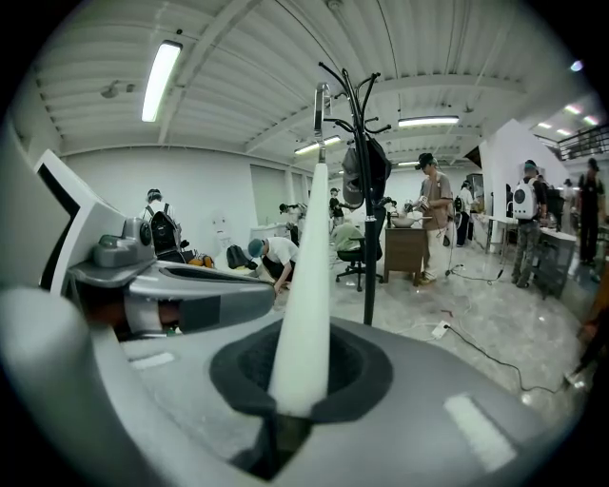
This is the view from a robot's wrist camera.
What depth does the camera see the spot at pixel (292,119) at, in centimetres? 221 centimetres
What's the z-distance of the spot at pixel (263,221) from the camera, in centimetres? 391 centimetres
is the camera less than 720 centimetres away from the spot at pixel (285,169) yes
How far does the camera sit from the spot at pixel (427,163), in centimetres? 133 centimetres
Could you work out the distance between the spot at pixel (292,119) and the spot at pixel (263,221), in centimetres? 259 centimetres
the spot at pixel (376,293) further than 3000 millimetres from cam no
